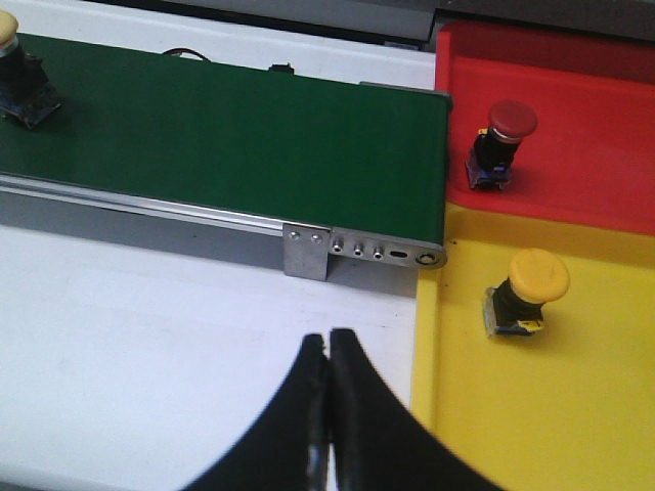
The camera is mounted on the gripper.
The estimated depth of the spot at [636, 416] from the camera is 0.347 metres.
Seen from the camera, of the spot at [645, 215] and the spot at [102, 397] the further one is the spot at [645, 215].
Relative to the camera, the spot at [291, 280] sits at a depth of 0.399 metres.
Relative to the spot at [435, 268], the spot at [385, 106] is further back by 0.058 metres.
